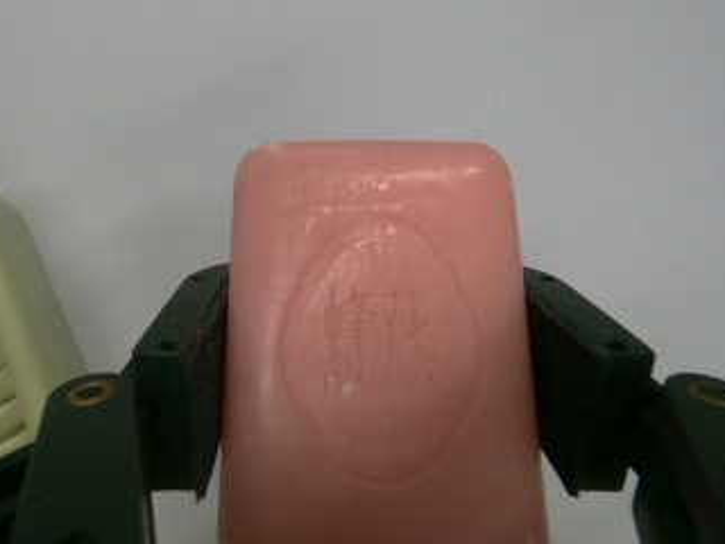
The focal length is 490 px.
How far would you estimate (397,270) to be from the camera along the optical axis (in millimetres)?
71

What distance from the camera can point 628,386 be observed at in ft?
0.228

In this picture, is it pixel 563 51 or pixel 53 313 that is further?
pixel 563 51

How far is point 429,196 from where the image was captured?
2.95 inches

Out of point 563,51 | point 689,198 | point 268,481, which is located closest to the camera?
point 268,481

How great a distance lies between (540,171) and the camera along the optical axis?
196 mm

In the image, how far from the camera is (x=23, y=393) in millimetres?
115

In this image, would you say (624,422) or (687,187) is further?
(687,187)

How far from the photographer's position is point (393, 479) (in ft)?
0.219

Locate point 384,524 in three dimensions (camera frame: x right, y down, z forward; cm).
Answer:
(0.3, 3.4, 6.7)

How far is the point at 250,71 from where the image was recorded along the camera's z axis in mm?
200

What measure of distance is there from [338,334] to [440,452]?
0.021 metres

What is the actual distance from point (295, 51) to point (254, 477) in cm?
18.5

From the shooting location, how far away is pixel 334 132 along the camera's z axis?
19.3cm

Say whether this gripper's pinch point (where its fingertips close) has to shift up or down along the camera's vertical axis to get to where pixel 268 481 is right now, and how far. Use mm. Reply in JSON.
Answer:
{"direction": "down", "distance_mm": 21}

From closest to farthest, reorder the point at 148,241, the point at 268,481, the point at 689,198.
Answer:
the point at 268,481
the point at 148,241
the point at 689,198

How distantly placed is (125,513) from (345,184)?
50 mm

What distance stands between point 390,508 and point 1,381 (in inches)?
4.84

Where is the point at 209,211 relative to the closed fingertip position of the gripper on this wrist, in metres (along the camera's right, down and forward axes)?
(-0.054, -0.029, 0.061)

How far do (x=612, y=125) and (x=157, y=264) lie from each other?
0.185 m

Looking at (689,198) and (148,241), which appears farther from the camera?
(689,198)

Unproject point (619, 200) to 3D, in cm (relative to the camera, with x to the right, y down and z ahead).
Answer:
(9.6, -2.7, 19.4)

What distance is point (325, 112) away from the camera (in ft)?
0.642

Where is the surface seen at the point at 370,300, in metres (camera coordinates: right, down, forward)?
(0.001, 0.004, 0.070)

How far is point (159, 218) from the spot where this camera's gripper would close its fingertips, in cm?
9.6

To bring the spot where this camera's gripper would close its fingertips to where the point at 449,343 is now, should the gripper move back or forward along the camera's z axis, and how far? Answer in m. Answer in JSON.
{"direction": "back", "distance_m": 0.043}
